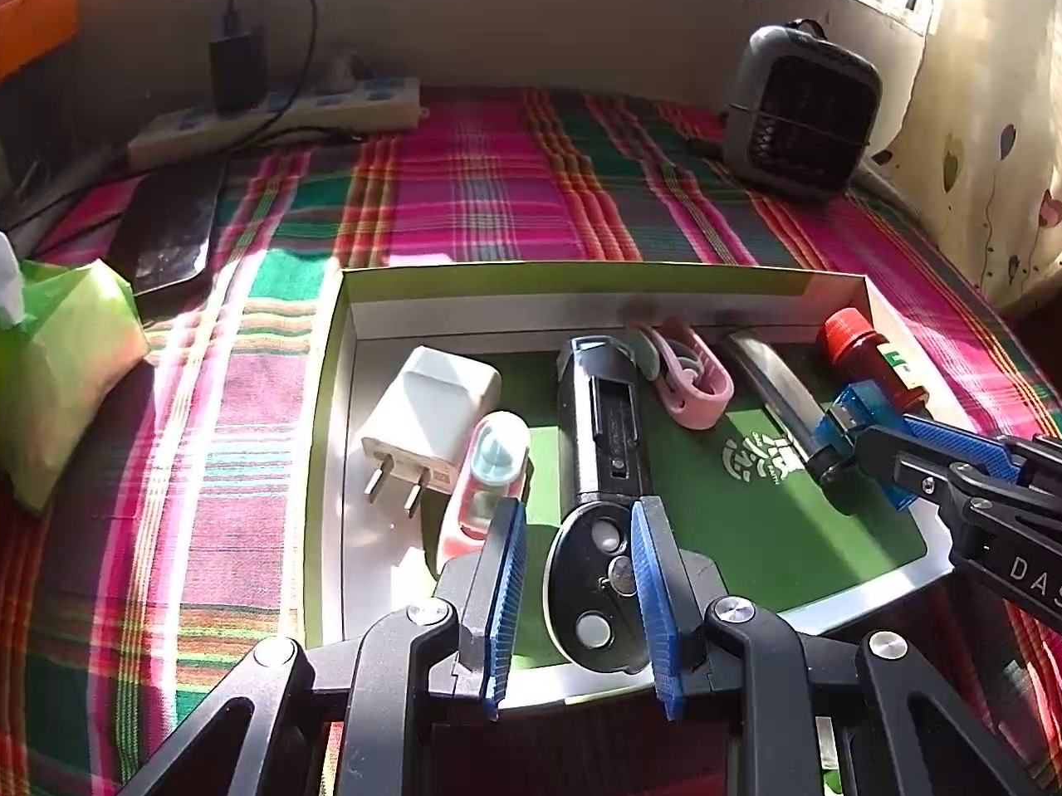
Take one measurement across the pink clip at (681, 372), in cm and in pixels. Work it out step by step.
Actual span ≈ 2.6 cm
Opposite edges: (654, 387), (714, 355)
Span in pixels = √((714 − 654)² + (387 − 355)²) = 68 px
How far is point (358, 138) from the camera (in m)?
0.320
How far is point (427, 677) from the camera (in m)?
0.067
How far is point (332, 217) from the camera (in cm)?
24.7
